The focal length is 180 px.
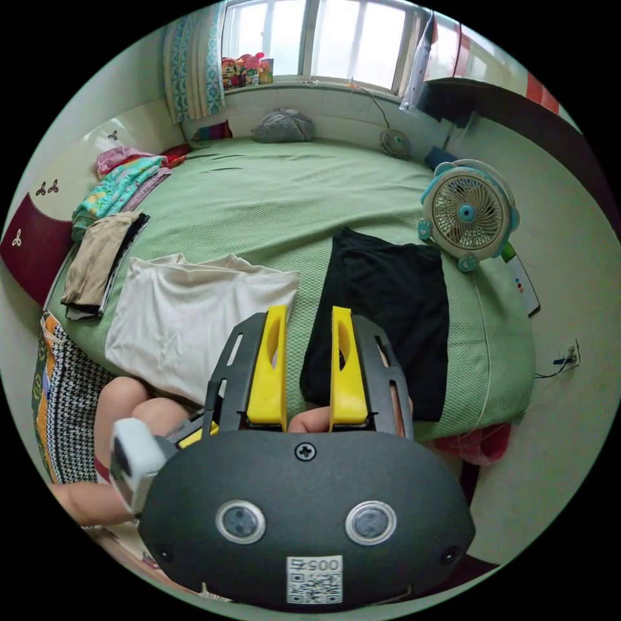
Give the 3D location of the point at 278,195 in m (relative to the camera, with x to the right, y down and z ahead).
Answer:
(-0.104, -0.357, 0.474)

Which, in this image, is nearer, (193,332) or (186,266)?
(193,332)

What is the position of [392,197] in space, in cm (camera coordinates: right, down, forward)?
(28.9, -41.7, 53.4)

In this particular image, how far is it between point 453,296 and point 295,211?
461 mm

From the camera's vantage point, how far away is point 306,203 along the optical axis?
0.456 metres

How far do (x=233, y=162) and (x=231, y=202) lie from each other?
0.445m

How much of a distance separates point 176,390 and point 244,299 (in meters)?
0.213

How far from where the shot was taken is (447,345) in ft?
1.009

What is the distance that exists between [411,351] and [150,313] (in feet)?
1.707

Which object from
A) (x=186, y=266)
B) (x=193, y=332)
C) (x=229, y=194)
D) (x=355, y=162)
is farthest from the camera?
(x=355, y=162)

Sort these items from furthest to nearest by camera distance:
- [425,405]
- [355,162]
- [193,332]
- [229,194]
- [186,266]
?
[355,162] > [229,194] > [186,266] > [193,332] > [425,405]

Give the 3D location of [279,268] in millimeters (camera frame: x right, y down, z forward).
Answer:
(-67, -92, 356)

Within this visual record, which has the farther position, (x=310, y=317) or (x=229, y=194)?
(x=229, y=194)

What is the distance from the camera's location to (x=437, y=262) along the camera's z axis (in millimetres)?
336

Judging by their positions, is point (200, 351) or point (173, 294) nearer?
point (200, 351)

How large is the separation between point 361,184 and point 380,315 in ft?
1.837

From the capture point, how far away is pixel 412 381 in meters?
0.263

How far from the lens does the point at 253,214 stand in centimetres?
43.2

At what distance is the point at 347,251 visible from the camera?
34.9cm

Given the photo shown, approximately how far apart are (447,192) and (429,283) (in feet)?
0.869

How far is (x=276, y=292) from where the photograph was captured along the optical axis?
0.326 meters

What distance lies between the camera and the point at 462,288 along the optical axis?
36.7cm

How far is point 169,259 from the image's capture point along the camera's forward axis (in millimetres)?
345
